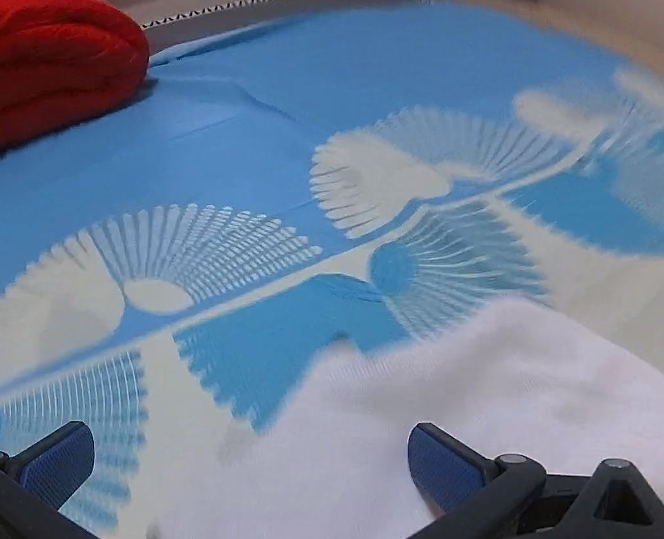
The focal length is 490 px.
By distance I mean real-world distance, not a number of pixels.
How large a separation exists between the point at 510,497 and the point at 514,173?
38.2 cm

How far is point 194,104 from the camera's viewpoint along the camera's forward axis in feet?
1.863

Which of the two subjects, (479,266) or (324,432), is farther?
(479,266)

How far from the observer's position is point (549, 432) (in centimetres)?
22.1

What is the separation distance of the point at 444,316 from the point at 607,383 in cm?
10.9

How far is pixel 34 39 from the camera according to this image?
1.499ft

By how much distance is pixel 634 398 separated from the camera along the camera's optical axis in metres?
0.234

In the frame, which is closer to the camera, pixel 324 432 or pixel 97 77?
pixel 324 432

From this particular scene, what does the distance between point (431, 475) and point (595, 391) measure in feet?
0.561

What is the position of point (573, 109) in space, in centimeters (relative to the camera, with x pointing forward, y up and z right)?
(53.1, 20.2, 30.7)

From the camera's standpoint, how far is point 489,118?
1.634ft

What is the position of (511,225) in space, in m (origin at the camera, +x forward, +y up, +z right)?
(0.355, 0.035, 0.139)

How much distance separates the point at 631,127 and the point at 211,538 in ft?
2.021

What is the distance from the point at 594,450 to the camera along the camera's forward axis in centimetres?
20.9

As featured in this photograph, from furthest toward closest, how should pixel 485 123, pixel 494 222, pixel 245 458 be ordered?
1. pixel 485 123
2. pixel 494 222
3. pixel 245 458

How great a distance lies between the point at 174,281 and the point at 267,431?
0.139 meters

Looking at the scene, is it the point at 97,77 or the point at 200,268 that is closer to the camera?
the point at 200,268

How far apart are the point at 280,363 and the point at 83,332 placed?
136 millimetres

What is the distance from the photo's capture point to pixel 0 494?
64 mm

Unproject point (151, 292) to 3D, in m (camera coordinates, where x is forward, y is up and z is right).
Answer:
(0.315, -0.015, -0.123)

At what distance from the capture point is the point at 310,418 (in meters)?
0.236

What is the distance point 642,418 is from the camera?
221mm

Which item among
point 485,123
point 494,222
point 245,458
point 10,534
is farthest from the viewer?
point 485,123
